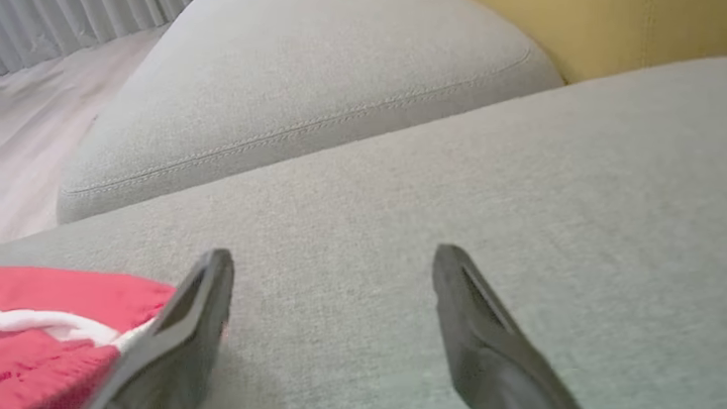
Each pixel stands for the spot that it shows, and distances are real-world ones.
The distance separating the spot at pixel 106,49 and the spot at pixel 302,146 is roughly 318.7 centimetres.
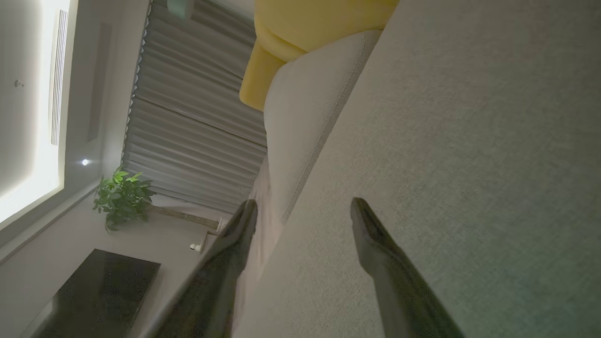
The distance separating the plant at 121,197 and the spot at pixel 107,310 is roughly 142.5 centimetres.
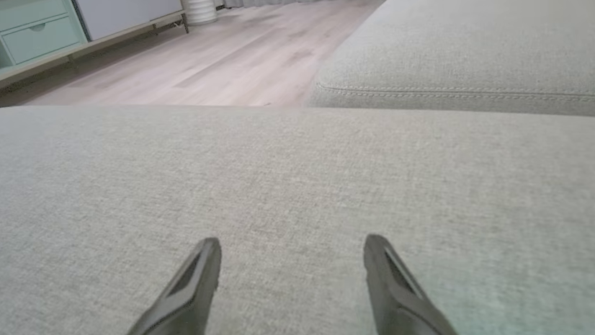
The distance separating the spot at pixel 236,158 and the spot at pixel 501,233 is roughly 13.2 centimetres.
